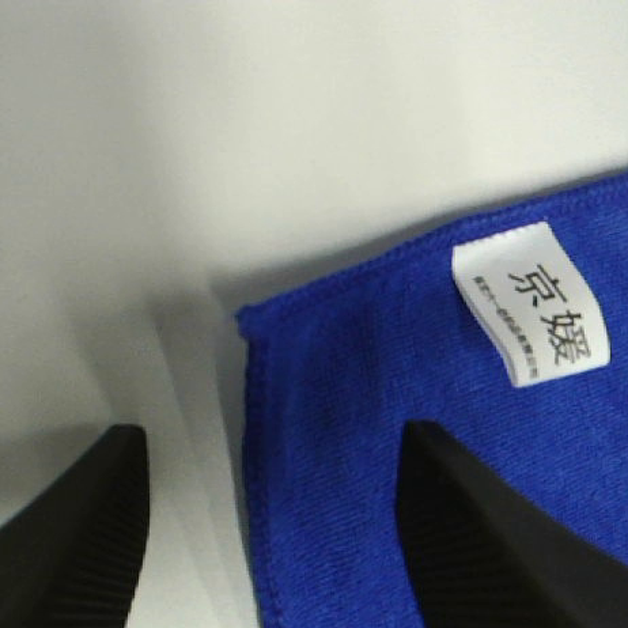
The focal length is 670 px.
> If I add a logo on one half, which half keeps it off the small white tag at (518,279), left or right?
left
> Which side edge of the image, right or left, would the small white tag at (518,279) reach first if pushed sideways along the shortest route out?
right
